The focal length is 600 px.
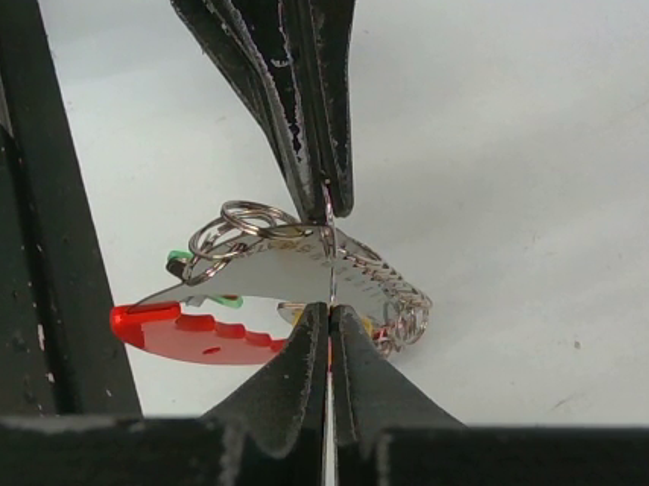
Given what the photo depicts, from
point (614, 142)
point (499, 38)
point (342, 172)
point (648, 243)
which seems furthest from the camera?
point (499, 38)

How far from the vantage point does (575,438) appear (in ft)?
0.110

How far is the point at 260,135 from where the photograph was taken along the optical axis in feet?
1.299

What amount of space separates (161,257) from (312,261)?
0.629ft

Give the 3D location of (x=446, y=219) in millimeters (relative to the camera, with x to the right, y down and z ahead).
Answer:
(77, -15, 374)

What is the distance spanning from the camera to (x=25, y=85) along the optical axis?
0.411 m

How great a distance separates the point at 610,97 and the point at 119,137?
336mm

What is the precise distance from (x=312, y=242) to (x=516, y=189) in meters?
0.237

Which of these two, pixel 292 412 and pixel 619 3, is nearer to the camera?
pixel 292 412

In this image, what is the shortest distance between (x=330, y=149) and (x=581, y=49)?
13.38 inches

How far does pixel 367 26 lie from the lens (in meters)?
0.432

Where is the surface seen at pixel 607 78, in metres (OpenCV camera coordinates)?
(0.200, -0.117, 0.416)

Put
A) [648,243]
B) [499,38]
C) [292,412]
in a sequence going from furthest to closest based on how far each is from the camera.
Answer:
[499,38] > [648,243] > [292,412]

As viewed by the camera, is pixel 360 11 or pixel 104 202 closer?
pixel 104 202

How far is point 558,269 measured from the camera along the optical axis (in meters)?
0.361

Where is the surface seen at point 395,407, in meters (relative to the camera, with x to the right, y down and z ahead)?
(0.010, 0.023, 0.082)

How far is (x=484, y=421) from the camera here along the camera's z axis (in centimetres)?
32.6

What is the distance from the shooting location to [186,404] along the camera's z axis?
329 millimetres

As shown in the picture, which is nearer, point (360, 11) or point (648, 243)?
point (648, 243)

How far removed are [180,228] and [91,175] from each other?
0.070 m

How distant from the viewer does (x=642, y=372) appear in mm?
337

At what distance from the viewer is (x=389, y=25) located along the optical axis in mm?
433

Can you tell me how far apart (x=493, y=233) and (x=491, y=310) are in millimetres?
51
